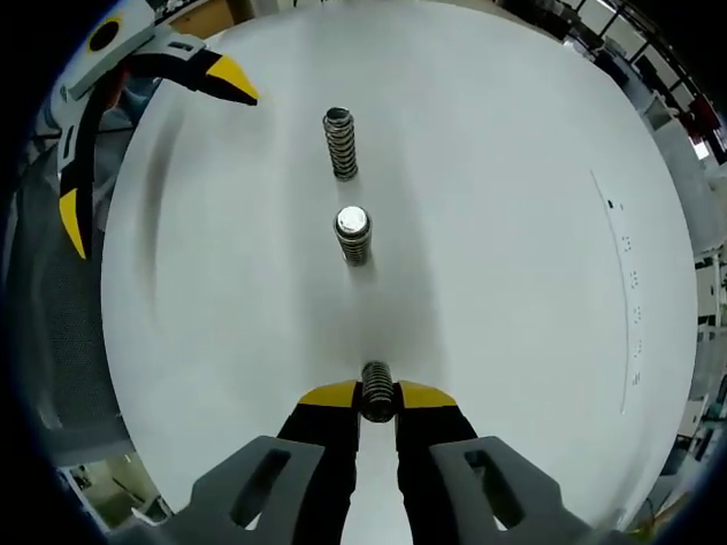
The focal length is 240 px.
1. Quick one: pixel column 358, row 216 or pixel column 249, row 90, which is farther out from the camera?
Pixel column 249, row 90
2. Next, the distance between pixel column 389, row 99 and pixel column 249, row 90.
4.5 inches
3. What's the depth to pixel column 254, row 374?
5.4 inches
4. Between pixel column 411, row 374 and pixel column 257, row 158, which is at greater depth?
Pixel column 257, row 158
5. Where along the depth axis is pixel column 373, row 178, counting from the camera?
6.2 inches
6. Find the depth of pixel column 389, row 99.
6.7 inches
